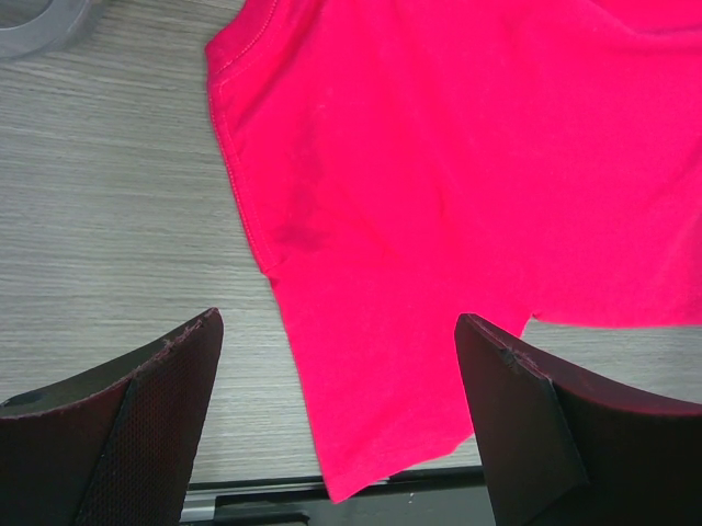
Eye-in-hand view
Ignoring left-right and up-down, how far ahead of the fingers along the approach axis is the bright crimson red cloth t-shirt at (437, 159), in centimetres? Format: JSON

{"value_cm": 17.2}

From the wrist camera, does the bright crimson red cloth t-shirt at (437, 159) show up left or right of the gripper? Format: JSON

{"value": "right"}

